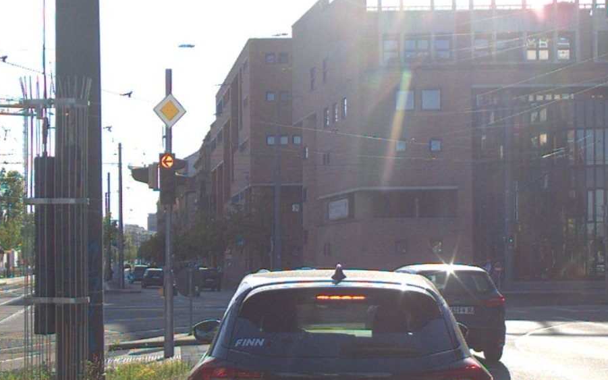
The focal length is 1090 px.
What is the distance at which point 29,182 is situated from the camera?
10539 mm

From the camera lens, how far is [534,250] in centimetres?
7264

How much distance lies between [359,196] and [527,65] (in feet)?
47.3

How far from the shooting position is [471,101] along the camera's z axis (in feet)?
245

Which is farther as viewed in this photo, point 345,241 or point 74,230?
point 345,241

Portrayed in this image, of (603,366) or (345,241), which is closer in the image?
(603,366)

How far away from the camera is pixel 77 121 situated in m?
10.7

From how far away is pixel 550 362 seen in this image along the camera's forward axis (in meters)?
16.8

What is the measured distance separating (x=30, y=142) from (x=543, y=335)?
1522cm

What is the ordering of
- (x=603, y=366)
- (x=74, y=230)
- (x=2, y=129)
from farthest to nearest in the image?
(x=2, y=129) > (x=603, y=366) > (x=74, y=230)

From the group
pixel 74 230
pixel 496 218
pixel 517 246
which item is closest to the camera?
pixel 74 230

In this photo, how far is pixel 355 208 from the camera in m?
76.5

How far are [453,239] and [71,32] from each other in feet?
212

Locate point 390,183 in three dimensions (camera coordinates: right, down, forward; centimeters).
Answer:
(595, -43, 7472)

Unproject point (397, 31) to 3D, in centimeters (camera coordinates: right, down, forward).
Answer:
(644, -1037, 7545)

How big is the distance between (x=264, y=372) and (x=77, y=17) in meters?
6.60

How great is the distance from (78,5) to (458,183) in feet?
212

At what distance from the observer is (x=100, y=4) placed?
36.9ft

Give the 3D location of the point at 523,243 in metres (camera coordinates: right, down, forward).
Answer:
(14.79, 3.43, 72.80)

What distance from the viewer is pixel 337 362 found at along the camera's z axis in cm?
525

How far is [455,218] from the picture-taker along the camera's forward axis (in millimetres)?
74251

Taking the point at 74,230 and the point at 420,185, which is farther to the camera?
the point at 420,185

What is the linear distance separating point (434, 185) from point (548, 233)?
327 inches
